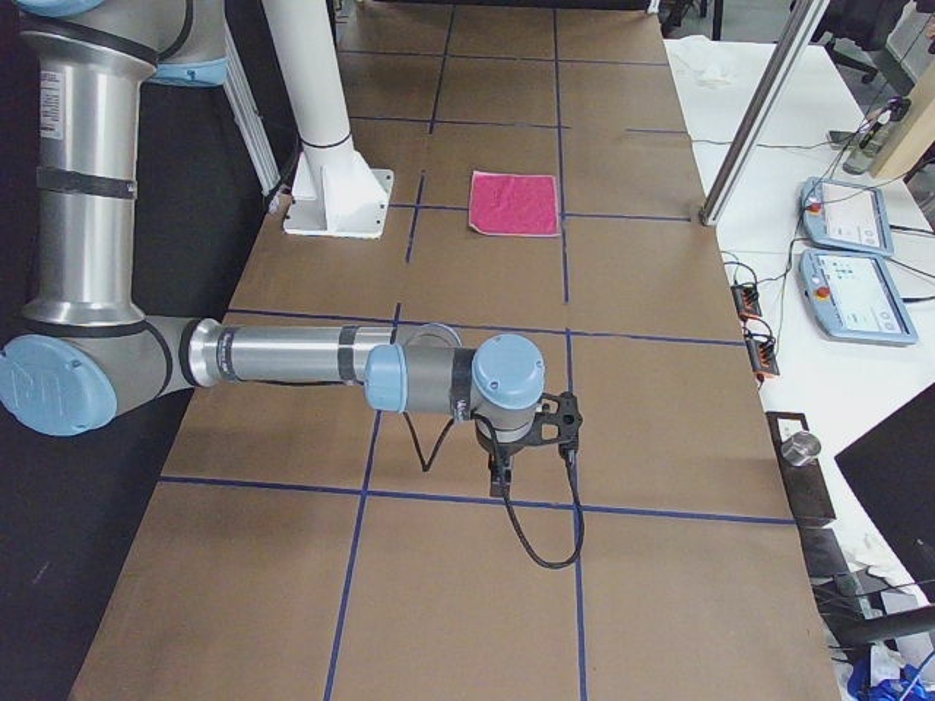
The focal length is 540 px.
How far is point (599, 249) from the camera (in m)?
1.39
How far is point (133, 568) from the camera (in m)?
0.94
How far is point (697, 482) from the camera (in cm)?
103.2
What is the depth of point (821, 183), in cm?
166.0
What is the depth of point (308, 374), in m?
0.72
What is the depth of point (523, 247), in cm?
138.8
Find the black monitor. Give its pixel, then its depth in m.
(891, 466), 0.883 m
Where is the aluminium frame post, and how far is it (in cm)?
(802, 22), 101.6 cm
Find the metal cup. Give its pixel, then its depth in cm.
(802, 449), 107.9 cm
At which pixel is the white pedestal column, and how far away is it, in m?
(333, 192), 1.362 m
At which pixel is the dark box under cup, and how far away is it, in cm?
(810, 495), 105.5 cm
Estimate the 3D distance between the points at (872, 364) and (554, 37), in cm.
154.8
